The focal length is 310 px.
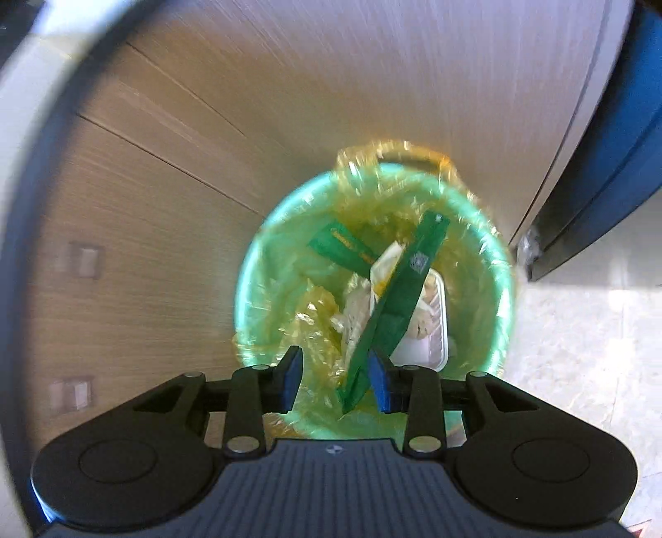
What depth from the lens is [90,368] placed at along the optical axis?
0.192 metres

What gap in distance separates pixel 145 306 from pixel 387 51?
11.89 inches

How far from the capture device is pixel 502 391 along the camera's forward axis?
3.03 inches

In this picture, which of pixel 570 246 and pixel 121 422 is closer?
pixel 121 422

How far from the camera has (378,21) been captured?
0.513 feet

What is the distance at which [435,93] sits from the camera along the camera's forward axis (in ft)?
0.743

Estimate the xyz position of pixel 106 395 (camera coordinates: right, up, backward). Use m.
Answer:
(-0.202, -0.098, -0.204)

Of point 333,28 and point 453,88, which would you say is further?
point 453,88

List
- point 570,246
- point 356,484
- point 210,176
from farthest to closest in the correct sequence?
point 570,246 → point 210,176 → point 356,484

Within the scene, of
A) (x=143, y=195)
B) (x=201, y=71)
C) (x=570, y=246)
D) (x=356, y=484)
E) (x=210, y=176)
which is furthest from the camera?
(x=570, y=246)

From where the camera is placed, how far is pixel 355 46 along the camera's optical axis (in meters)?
0.184

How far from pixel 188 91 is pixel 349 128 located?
170mm

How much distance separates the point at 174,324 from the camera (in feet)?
0.936

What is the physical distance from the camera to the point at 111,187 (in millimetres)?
204

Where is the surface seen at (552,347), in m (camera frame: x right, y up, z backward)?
(0.537, -0.159, -0.622)

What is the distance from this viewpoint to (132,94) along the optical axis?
194 mm

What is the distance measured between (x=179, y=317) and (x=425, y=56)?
33.0 centimetres

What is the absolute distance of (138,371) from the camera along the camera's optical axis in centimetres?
24.0

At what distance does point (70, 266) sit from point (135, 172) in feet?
0.342

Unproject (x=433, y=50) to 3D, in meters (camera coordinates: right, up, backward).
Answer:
(0.073, 0.176, -0.176)

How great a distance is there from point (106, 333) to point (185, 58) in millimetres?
243

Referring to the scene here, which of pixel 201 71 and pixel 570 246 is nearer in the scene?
pixel 201 71

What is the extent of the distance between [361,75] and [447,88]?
75 mm
